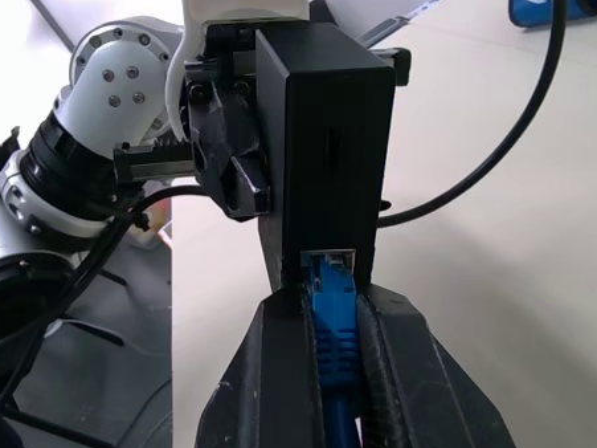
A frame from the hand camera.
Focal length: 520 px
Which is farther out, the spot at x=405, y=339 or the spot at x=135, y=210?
The spot at x=135, y=210

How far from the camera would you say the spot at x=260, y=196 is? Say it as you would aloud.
Four inches

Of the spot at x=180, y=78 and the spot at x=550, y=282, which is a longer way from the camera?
The spot at x=550, y=282

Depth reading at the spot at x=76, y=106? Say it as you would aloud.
Ten inches

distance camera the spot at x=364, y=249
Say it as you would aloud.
Four inches

